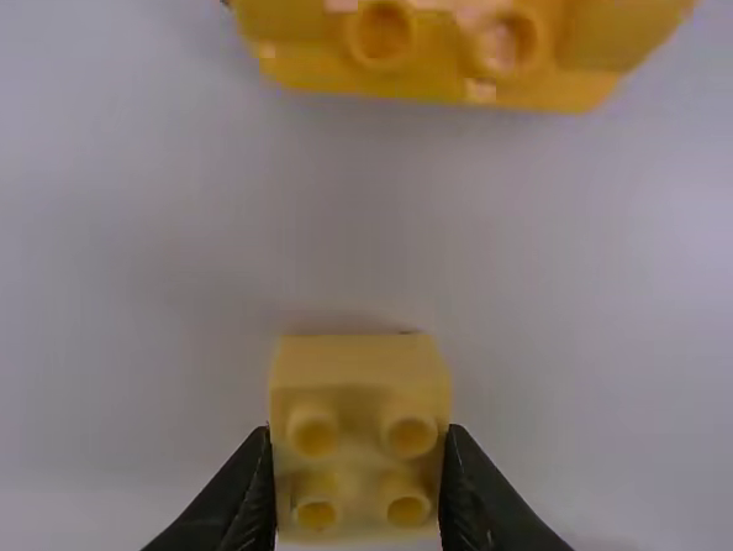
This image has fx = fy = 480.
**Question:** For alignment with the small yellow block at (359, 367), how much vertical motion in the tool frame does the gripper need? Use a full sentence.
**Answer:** Looking through the wrist camera, the vertical separation between the gripper's forward line and the small yellow block at (359, 367) is 21 mm up.

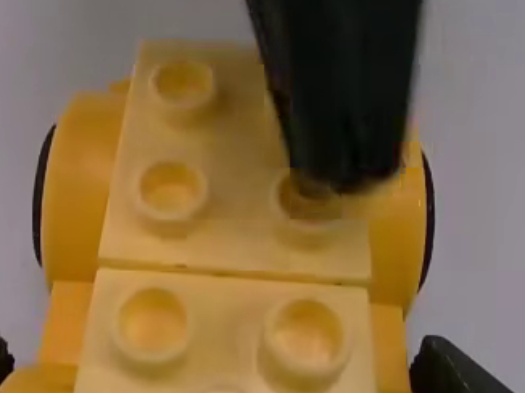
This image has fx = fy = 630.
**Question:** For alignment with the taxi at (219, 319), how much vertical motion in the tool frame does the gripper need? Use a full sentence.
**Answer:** Looking through the wrist camera, the vertical separation between the gripper's forward line and the taxi at (219, 319) is 27 mm up.

